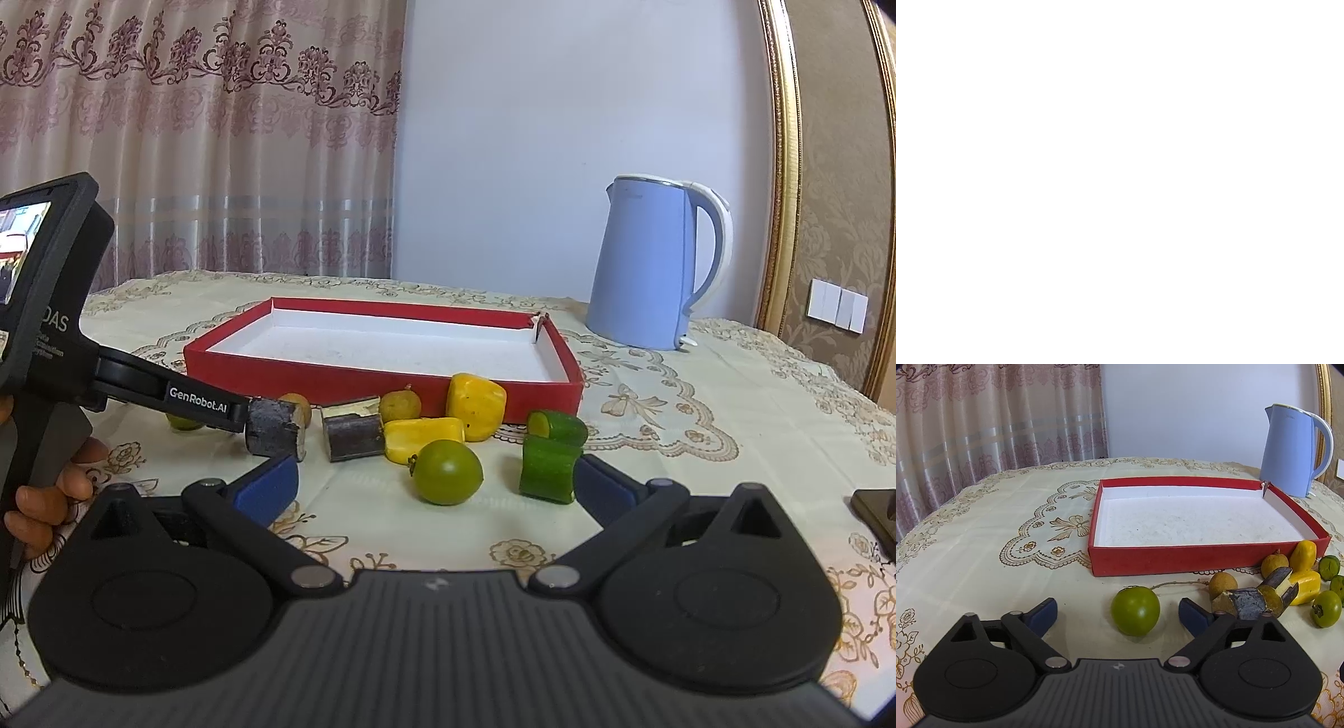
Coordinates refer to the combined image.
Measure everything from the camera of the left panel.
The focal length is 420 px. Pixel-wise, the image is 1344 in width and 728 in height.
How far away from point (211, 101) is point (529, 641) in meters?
1.232

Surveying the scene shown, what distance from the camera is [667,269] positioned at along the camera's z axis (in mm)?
481

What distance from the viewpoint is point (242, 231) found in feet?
3.595

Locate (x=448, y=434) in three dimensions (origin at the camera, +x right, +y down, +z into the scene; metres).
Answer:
(0.008, 0.045, 0.240)

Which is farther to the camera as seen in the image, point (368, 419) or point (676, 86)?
point (676, 86)

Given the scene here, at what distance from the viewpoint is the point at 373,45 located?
119.4 cm

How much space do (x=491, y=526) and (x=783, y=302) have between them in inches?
37.79

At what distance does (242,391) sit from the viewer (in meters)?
0.304

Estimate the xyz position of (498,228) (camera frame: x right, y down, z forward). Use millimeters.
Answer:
(201, -418, 1317)

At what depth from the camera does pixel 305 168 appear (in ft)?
3.829

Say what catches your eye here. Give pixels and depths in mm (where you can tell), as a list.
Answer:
- dark phone [877, 516]
- smaller green fruit [448, 471]: 202 mm

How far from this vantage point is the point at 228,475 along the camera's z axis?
21.0 centimetres

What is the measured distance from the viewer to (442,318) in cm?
46.8

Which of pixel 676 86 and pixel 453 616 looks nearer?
pixel 453 616

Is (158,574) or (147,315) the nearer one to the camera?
(158,574)

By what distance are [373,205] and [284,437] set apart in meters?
1.391

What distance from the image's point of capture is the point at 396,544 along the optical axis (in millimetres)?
178

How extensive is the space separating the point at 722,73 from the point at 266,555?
1321mm
